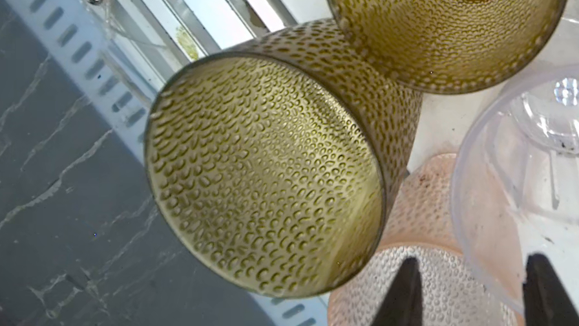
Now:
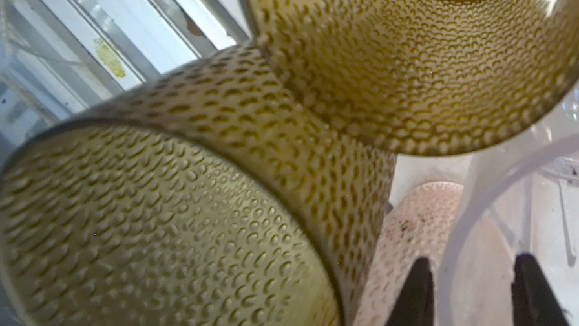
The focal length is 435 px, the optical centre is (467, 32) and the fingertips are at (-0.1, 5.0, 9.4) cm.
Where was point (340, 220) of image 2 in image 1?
[384, 135]
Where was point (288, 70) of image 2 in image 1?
[351, 31]
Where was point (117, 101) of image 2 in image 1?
[239, 45]
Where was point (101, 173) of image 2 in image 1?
[233, 90]
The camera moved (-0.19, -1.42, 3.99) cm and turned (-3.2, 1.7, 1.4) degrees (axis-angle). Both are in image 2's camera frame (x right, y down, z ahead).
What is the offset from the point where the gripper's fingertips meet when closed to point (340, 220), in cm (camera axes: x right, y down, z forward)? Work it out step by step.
In image 1: (384, 135)
Lens distortion: small
Corrected for the turn = (384, 135) rotated by (3.2, -1.7, -1.4) degrees = (374, 112)
Disparity in y = 112 − 220 = -108 px
Pixels from centre = 112 − 32 = 80 px
Depth = (focal length × move down − pixels from centre × move ahead) / disparity = (435 × (-1.42) − 80 × 3.99) / (-108) = (-617.7 − 319.2) / (-108) = -936.9 / (-108) = 8.7 cm
Right of the camera ≈ -2.5 cm
Down from the camera ≈ 3.5 cm
Offset = (right, down, depth) − fingertips = (-2.5, 3.5, 8.7) − (-0.1, 5.0, 9.4) = (-2.4, -1.5, -0.7) cm
If I closed now, would that point be between the fingertips? maybe
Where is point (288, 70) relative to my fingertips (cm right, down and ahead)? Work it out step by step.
In image 1: (351, 31)
Lens distortion: small
Corrected for the turn = (351, 31) rotated by (3.2, -1.7, -1.4) degrees = (337, 10)
Disparity in y = 10 − 70 = -60 px
Pixels from centre = 10 − 32 = -22 px
Depth = (focal length × move down − pixels from centre × move ahead) / disparity = (435 × (-1.42) − (-22) × 3.99) / (-60) = (-617.7 − (-87.78)) / (-60) = -529.92 / (-60) = 8.8 cm
Right of the camera = (x − centre x) × depth / focal length = (288 − 467) × 8.8 / 435 = -3.6 cm
Down from the camera = (y − centre y) × depth / focal length = (70 − 32) × 8.8 / 435 = 0.8 cm
Offset = (right, down, depth) − fingertips = (-3.6, 0.8, 8.8) − (-0.1, 5.0, 9.4) = (-3.5, -4.2, -0.6) cm
If I closed now, would that point be between the fingertips? no
